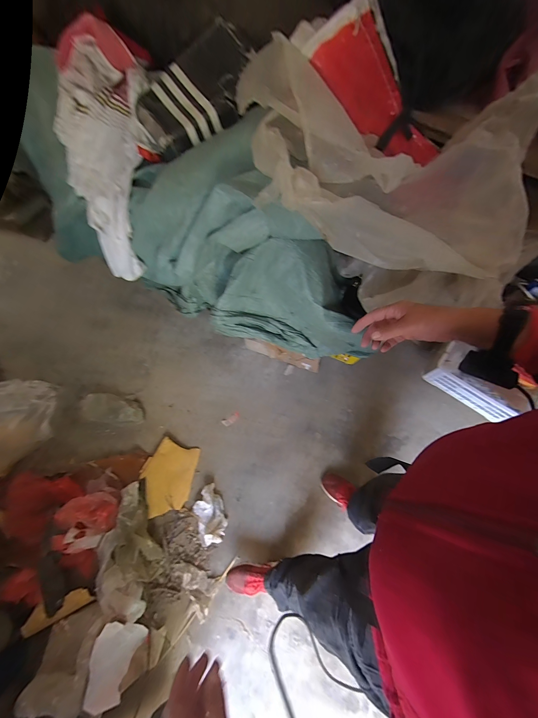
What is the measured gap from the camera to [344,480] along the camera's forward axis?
113.9 centimetres

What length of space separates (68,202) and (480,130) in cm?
115.6

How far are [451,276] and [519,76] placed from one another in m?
0.583

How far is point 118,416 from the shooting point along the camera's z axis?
1.213 metres

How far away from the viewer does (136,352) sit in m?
1.390

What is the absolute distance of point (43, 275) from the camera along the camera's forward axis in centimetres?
153.8

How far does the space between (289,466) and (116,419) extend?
80.3 centimetres

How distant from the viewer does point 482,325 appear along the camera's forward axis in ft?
1.233

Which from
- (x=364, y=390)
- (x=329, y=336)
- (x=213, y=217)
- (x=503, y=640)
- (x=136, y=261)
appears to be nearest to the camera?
(x=503, y=640)

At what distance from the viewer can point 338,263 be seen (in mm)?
710

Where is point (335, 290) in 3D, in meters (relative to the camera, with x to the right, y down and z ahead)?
(0.179, -0.184, 0.730)

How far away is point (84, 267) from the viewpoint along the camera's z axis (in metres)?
1.586

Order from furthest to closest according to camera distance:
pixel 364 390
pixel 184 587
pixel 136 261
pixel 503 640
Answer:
1. pixel 364 390
2. pixel 184 587
3. pixel 136 261
4. pixel 503 640

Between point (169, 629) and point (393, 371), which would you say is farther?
point (393, 371)

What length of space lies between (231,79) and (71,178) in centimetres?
58.1

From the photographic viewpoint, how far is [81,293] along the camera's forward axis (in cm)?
152.2

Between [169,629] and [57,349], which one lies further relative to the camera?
[57,349]

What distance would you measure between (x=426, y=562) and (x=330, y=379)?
3.823 feet

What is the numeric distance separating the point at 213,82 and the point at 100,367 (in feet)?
4.090

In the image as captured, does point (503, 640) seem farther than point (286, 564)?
No

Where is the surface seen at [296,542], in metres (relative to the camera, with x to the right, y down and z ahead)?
(0.111, 0.730, 1.080)

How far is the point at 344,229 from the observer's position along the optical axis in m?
0.544

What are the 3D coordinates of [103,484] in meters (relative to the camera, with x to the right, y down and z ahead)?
(-0.681, 0.518, 1.117)
